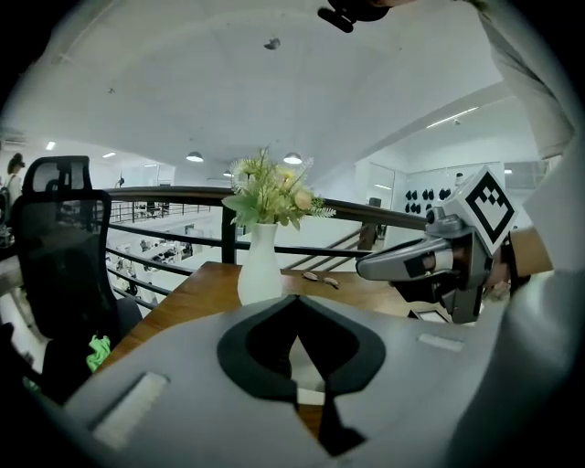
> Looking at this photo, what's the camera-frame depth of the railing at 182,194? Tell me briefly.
I'd estimate 47.9 cm.
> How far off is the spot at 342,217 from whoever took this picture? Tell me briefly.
About 57.6 cm from the camera.
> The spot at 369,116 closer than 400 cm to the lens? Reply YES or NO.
YES
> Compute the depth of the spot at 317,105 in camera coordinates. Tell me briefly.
Close to 245.3 cm.
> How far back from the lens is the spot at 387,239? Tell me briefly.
I'd say 372.8 cm.
